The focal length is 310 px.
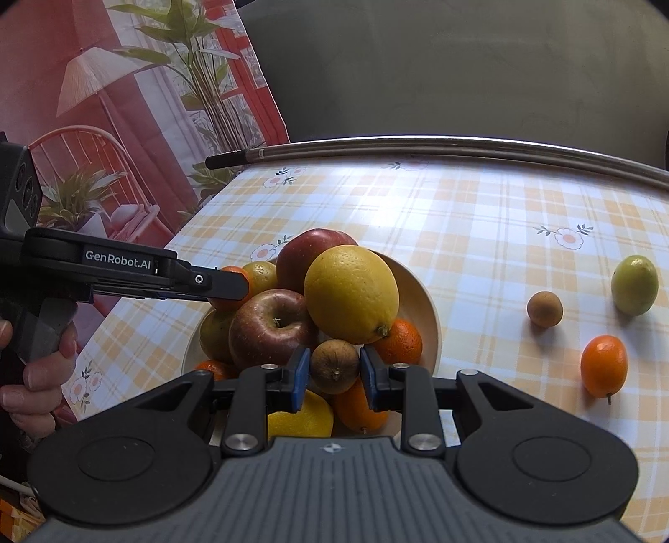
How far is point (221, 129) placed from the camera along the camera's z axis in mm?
796

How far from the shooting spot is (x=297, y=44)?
1.21 m

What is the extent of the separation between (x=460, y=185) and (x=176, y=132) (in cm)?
73.2

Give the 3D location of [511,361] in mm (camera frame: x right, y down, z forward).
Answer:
(124, 59, 184)

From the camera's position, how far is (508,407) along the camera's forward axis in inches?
2.76

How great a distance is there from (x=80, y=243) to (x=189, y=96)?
0.80m

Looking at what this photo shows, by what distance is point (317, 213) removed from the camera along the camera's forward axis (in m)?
0.37

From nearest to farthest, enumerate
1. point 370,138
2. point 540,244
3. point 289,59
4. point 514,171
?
point 540,244
point 514,171
point 370,138
point 289,59

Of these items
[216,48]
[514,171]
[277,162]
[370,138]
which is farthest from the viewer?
[216,48]

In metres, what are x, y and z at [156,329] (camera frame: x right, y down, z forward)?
(-0.196, 0.059, 0.306)

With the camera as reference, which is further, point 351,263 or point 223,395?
point 351,263

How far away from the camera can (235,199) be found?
18.39 inches

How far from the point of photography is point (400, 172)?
1.277 ft

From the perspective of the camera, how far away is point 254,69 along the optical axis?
0.80 m

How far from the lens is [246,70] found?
77.8 centimetres

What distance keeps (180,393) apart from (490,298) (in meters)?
0.22

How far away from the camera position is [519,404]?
68mm

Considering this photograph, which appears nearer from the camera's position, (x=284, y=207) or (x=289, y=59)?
(x=284, y=207)

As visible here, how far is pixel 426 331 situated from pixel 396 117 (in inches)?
55.06

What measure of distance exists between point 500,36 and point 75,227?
154.1cm

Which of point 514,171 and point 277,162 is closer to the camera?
point 514,171

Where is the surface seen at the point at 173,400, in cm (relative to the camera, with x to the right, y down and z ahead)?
(-4.5, 3.5, 7.6)

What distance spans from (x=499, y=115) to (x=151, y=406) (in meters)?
1.47
